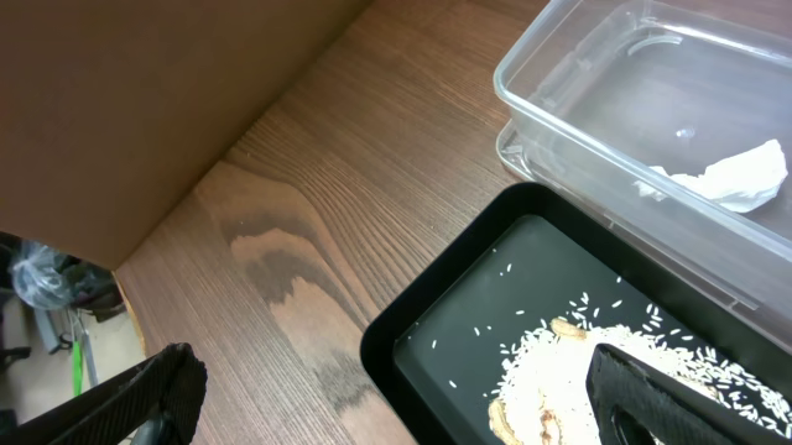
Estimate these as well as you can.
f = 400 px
Distance from the fingertips to the white tissue: 27 cm.
The sideways correction needed to align the end effector with the black tray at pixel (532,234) is 11 cm to the right.
Counting only the direction the gripper points, the black tray is ahead of the jaw tips by 21 cm.
